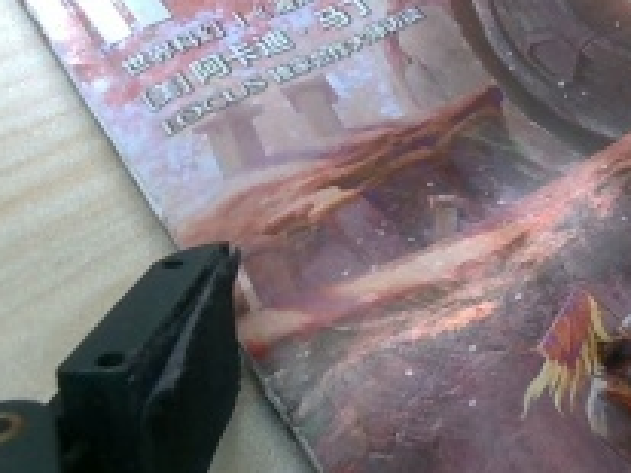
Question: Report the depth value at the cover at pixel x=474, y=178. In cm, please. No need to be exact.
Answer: About 12 cm.

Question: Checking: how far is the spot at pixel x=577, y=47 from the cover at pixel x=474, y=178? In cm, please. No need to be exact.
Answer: About 4 cm.

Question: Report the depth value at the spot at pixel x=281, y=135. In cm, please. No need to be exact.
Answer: About 13 cm.

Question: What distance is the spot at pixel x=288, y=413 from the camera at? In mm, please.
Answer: About 104 mm.

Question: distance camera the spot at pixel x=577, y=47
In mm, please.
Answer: About 134 mm.

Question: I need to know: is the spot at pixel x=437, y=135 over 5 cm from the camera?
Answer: Yes.

